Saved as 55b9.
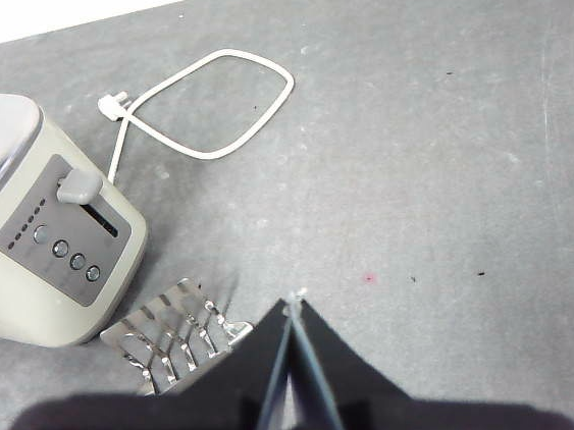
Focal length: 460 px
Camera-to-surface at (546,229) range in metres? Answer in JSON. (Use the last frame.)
{"result_m": 0.368}
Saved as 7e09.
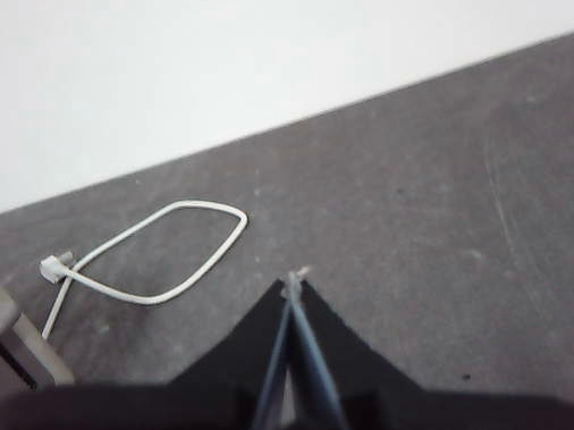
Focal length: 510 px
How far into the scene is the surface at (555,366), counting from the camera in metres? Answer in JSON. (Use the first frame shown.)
{"result_m": 0.311}
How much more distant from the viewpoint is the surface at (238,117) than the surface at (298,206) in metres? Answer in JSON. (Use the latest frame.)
{"result_m": 0.211}
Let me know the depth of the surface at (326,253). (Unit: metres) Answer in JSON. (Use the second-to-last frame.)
{"result_m": 0.414}
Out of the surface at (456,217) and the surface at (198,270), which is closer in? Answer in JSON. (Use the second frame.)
{"result": "surface at (456,217)"}
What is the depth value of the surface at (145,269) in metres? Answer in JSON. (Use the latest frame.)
{"result_m": 0.596}
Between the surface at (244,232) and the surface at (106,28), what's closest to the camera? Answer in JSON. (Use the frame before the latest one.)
{"result": "surface at (244,232)"}
